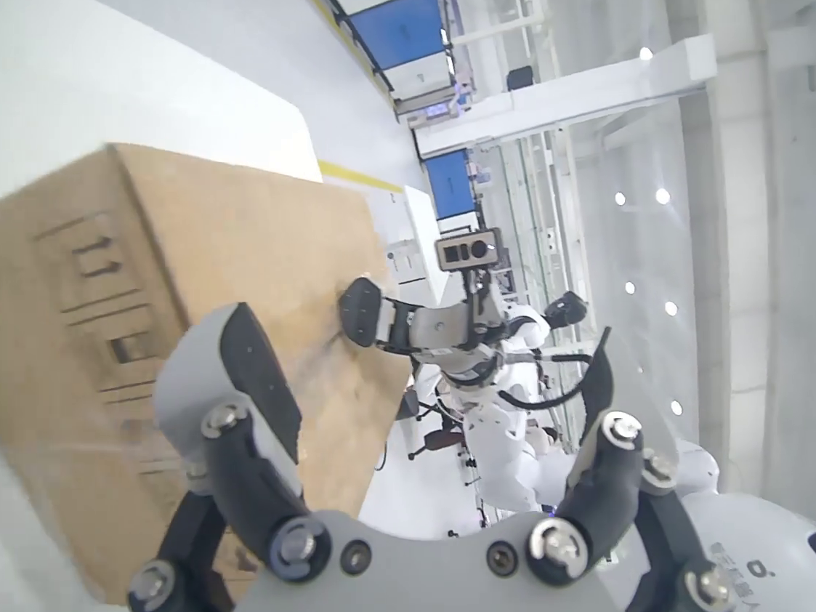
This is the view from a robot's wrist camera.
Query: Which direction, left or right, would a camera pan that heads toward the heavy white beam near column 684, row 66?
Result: right
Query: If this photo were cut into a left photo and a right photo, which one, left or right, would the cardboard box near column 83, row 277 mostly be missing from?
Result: right
